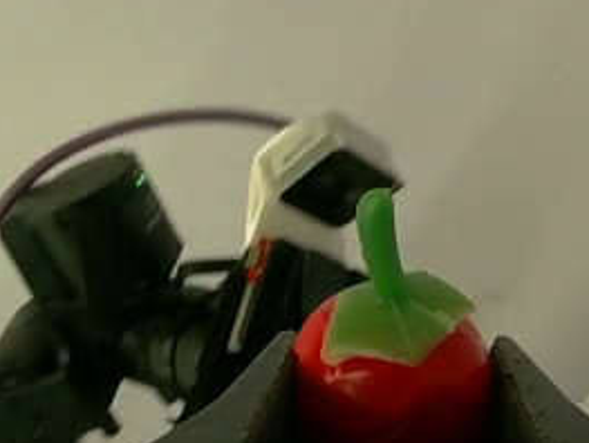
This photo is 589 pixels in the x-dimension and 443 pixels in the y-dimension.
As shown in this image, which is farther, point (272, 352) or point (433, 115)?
point (433, 115)

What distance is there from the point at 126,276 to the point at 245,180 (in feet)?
1.230

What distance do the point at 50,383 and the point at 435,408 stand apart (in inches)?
12.94

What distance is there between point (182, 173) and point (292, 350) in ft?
2.129

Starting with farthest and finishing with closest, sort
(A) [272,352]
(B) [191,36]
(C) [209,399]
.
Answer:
1. (B) [191,36]
2. (C) [209,399]
3. (A) [272,352]

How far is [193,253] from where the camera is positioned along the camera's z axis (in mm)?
789

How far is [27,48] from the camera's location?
743 mm

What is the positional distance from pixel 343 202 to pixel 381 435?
0.889 ft

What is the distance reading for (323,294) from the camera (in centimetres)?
36.7

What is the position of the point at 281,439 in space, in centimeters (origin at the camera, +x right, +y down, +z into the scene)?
(-0.2, 2.9, 11.4)

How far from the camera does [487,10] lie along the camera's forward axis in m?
0.734

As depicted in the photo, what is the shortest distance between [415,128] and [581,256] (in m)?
0.207

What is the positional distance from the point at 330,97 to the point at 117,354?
39.2 centimetres

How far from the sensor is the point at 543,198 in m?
0.784

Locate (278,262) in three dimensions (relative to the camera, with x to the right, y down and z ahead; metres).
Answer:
(-0.006, 0.017, 0.368)

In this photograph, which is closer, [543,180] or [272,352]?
[272,352]

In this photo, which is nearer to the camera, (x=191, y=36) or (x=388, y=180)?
(x=388, y=180)

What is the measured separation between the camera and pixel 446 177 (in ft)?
2.554

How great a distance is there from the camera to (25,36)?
741 mm

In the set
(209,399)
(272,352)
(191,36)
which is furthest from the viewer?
(191,36)

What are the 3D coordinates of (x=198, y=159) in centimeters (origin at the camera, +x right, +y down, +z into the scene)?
(-8.3, -5.5, 76.8)

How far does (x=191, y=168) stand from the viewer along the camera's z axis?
30.30 inches

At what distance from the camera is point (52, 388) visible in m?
0.417
